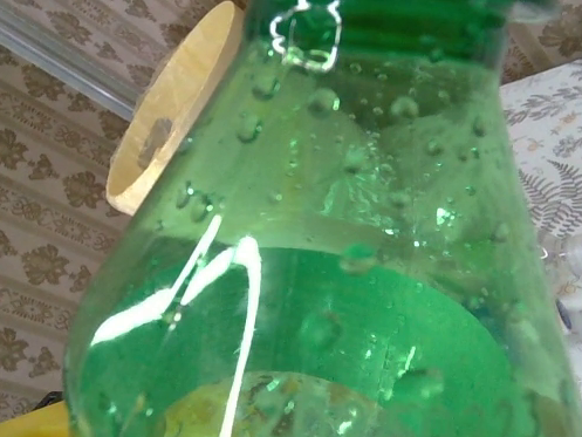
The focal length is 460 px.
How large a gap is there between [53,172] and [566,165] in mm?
735

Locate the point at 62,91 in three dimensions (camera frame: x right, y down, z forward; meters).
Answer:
(-0.395, -0.218, 0.782)

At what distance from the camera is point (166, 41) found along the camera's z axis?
0.686 meters

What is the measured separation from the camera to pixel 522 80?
531mm

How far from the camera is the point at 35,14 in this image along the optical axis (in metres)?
0.710

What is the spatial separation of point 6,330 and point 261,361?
2.584ft

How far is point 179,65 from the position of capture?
0.622 metres

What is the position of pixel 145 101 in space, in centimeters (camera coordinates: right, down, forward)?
(-20.1, -16.2, 63.1)

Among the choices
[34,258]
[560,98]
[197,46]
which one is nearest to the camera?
[560,98]

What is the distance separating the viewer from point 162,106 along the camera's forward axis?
0.638m

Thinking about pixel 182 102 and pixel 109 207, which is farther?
pixel 109 207

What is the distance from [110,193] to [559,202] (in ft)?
1.533

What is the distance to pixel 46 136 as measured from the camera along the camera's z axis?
0.757 meters

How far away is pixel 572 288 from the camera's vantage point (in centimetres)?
38.4

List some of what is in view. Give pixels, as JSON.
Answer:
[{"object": "green bottle", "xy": [330, 294]}]

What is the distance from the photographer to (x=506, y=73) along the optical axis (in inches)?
21.82

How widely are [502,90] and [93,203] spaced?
2.158 ft

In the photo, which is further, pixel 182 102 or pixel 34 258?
pixel 34 258
